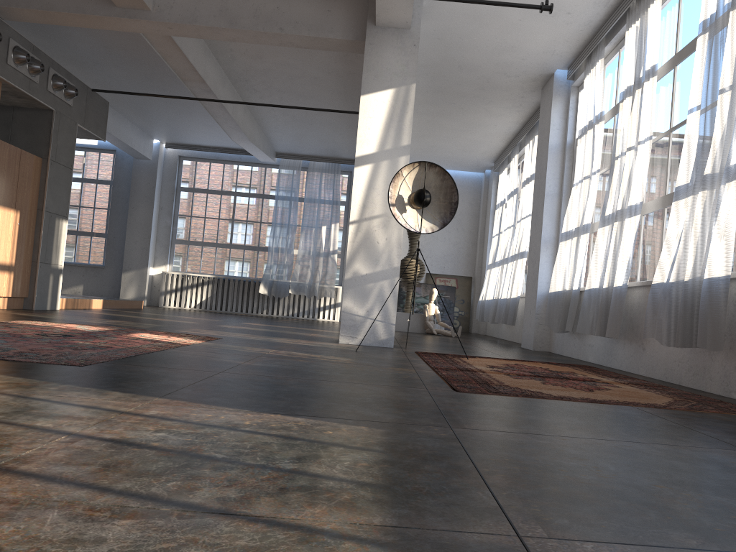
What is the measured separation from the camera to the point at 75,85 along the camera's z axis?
359 inches

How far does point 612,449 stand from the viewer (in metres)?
2.15

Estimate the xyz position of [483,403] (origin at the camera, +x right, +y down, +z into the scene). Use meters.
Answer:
(0.42, 0.54, 3.03)

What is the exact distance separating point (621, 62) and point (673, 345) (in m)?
4.04

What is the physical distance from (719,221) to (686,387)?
1.31 m

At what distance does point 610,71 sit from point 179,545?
796 cm

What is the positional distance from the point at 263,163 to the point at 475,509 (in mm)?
15217

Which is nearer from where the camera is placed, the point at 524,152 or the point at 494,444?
the point at 494,444

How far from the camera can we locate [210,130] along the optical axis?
1389 centimetres

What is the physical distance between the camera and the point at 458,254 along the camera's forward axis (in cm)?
1584

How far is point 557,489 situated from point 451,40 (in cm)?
771

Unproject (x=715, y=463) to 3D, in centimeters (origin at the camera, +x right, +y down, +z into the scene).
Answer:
(104, 56, 207)

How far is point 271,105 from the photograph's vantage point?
31.8 ft

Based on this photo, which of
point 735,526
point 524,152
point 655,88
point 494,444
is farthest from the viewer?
point 524,152

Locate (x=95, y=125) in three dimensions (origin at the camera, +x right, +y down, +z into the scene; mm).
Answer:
(-4636, -2548, 9858)

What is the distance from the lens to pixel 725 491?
170 cm

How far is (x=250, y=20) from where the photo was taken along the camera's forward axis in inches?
278

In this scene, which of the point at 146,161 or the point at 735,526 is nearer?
the point at 735,526

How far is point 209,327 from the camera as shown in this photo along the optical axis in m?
7.83

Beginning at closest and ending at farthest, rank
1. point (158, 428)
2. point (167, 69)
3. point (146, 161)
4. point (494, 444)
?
point (158, 428) < point (494, 444) < point (167, 69) < point (146, 161)

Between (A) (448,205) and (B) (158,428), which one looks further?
(A) (448,205)

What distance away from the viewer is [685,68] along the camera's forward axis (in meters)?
5.74

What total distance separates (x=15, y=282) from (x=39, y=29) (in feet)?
12.2
